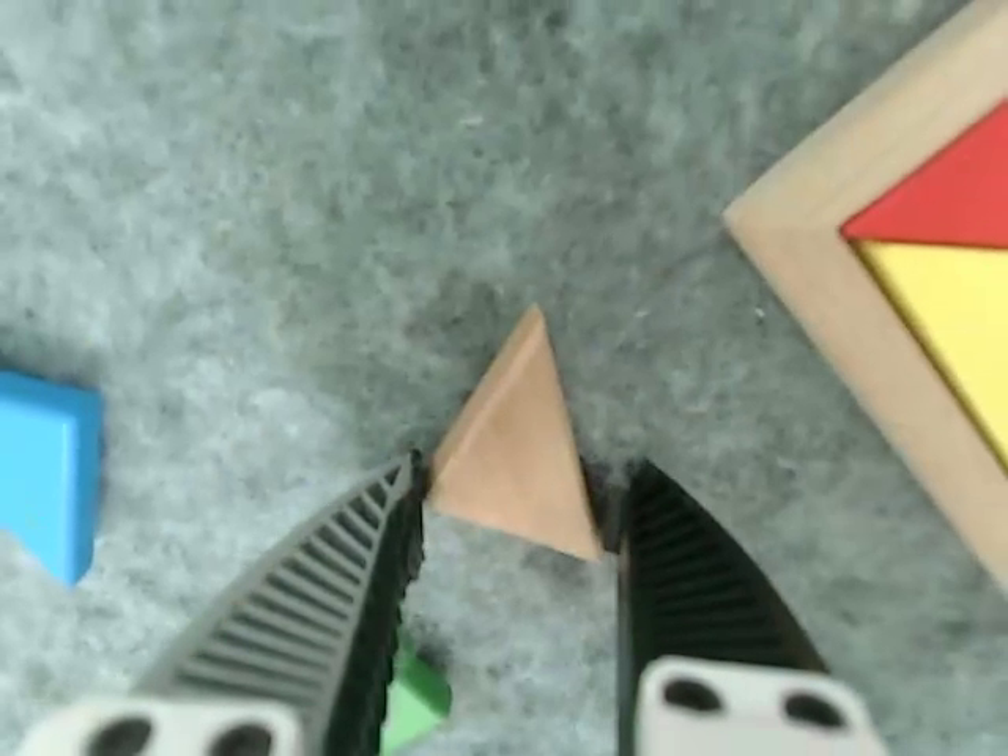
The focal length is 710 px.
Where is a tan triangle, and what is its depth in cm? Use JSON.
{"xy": [514, 449], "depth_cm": 10.1}
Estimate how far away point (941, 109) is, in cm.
8.0
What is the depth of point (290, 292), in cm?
9.8
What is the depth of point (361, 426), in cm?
10.8
